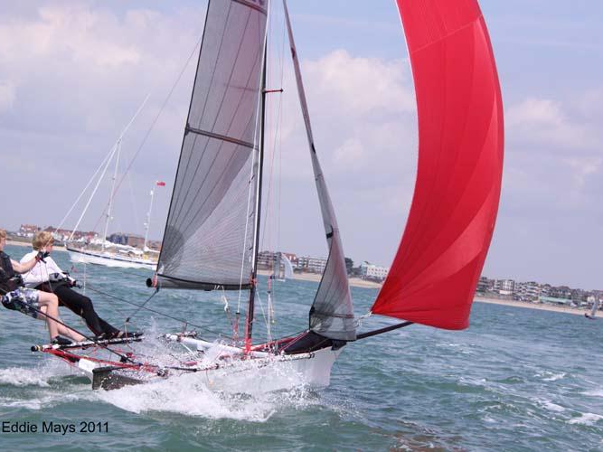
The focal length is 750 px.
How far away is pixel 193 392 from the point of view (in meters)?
9.24

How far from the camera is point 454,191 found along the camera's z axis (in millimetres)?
10085

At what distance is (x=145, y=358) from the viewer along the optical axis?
31.8ft

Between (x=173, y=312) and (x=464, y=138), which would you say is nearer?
(x=464, y=138)

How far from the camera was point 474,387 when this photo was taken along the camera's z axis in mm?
14670

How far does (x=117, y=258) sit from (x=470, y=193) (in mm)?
51126

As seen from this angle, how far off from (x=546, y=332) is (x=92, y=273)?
89.2ft

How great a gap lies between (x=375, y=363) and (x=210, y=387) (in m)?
7.62

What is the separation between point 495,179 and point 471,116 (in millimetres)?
911

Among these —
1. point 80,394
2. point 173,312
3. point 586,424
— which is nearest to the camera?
point 80,394

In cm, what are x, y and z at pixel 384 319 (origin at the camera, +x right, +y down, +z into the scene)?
(367, 413, 3303)

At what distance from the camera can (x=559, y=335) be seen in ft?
131

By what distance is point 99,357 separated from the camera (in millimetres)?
9884

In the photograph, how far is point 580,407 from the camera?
13.9 meters

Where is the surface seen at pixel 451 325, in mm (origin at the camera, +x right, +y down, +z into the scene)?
(2093, 1393, 10436)

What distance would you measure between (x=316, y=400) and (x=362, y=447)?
1966 mm

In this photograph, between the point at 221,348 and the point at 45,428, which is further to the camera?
the point at 221,348

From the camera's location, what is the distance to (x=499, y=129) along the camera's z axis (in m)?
10.1

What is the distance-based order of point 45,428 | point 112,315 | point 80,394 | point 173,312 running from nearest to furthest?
point 45,428 → point 80,394 → point 112,315 → point 173,312

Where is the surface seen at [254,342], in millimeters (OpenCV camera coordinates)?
(-1055, 2607, 16797)

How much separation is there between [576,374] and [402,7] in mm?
13031

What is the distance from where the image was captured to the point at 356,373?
14.7 metres

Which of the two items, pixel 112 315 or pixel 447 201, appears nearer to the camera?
pixel 447 201
